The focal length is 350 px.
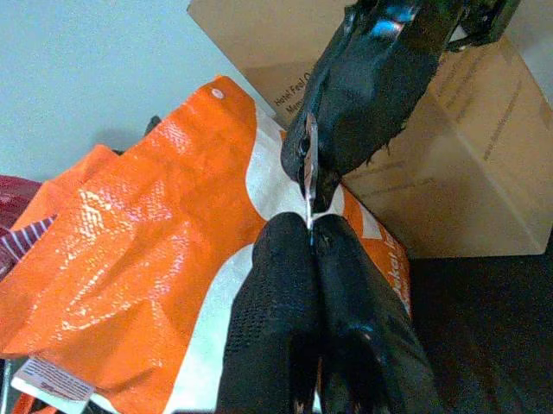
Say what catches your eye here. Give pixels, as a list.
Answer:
- key ring (310, 177)

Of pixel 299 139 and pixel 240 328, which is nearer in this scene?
pixel 240 328

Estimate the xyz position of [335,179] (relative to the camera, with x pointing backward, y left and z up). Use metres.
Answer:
(-0.108, -0.017, 0.009)

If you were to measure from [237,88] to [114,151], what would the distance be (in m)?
0.134

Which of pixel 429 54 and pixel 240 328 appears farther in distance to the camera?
pixel 429 54

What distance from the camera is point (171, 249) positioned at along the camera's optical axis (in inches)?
9.65

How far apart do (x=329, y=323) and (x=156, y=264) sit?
0.202 meters

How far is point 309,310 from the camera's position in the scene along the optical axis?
0.062 metres

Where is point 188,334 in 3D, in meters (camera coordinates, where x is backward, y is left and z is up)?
(-0.238, 0.062, -0.085)

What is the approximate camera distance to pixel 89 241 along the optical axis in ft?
0.760

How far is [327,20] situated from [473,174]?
19.2 centimetres

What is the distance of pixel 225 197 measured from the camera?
0.277 metres

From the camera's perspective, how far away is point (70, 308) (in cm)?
22.6

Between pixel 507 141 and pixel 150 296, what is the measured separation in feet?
1.101

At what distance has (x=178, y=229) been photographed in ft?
0.822

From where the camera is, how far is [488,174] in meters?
0.318

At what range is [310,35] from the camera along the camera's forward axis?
316mm
